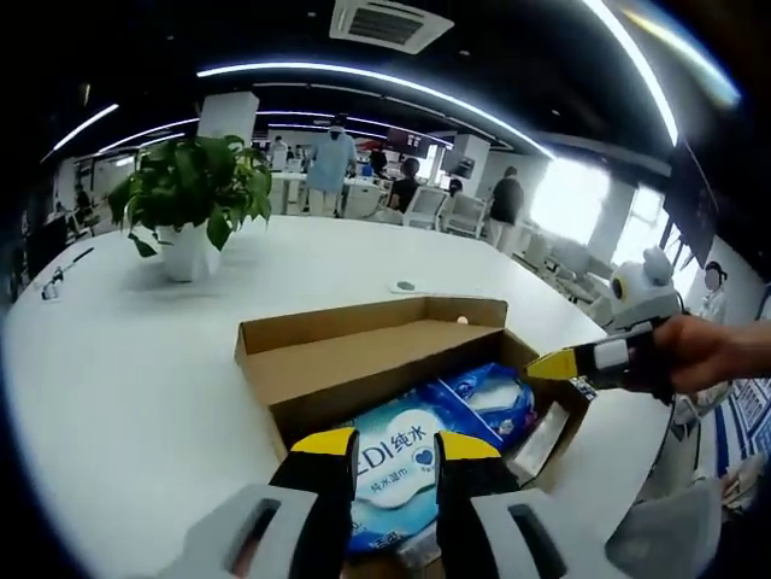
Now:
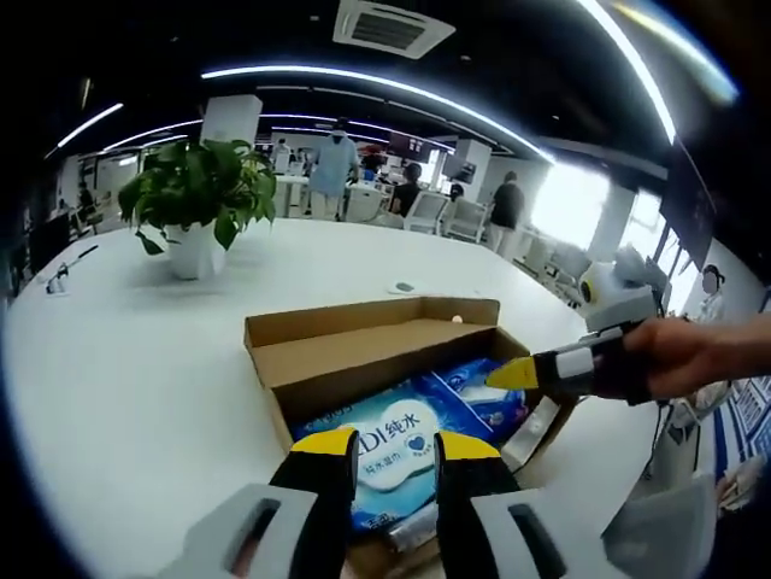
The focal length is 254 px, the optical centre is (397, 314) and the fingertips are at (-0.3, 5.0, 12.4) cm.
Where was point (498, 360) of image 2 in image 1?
[506, 364]
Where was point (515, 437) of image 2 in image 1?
[525, 447]
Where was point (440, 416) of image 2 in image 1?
[447, 426]
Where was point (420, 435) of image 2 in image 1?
[428, 448]
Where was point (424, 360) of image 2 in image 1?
[430, 367]
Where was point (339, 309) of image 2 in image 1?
[338, 311]
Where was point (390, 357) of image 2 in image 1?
[395, 367]
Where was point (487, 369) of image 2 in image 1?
[496, 374]
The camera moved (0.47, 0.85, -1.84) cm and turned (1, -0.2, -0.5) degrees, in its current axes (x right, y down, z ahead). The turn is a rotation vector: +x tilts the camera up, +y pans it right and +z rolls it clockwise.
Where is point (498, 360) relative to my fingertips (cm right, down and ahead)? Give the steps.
In image 1: (506, 364)
Lens distortion: small
With the camera's turn undone = (506, 364) rotated by (-1, 0.2, 0.5) degrees = (507, 370)
Shift in y = 370 − 360 = 10 px
Pixels from centre = 370 − 314 = 56 px
Depth = (focal length × move down − pixels from centre × move ahead) / shift = (254 × 0.85 − 56 × (-1.84)) / 10 = (215.9 − (-103.04)) / 10 = 318.94 / 10 = 31.9 cm
Right of the camera ≈ 13.6 cm
Down from the camera ≈ 6.1 cm
From the fingertips = (right, down, depth) − fingertips = (13.6, 6.1, 31.9) − (-0.3, 5.0, 12.4) = (13.9, 1.1, 19.5) cm
Between the fingers? no
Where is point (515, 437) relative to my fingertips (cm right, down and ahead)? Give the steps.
In image 1: (525, 447)
Lens distortion: too large to triangulate
Estimated depth ≈ 20.4 cm
Right of the camera ≈ 11.3 cm
Down from the camera ≈ 11.7 cm
From the fingertips = (right, down, depth) − fingertips = (11.3, 11.7, 20.4) − (-0.3, 5.0, 12.4) = (11.6, 6.7, 8.0) cm
Between the fingers? no
